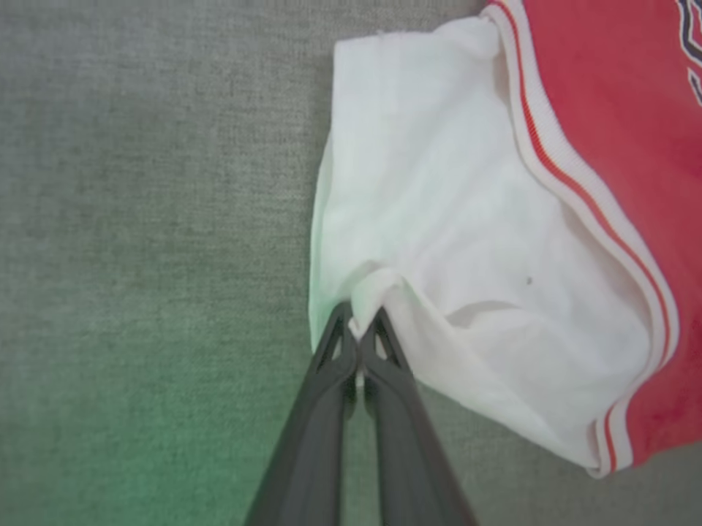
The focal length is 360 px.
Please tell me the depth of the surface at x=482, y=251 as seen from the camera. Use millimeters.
118
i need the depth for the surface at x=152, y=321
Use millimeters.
100
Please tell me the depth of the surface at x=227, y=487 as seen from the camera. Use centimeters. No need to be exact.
10
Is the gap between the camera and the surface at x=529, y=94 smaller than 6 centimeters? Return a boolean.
false
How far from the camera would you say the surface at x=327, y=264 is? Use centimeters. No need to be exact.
11
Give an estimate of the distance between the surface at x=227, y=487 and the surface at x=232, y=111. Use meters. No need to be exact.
0.11
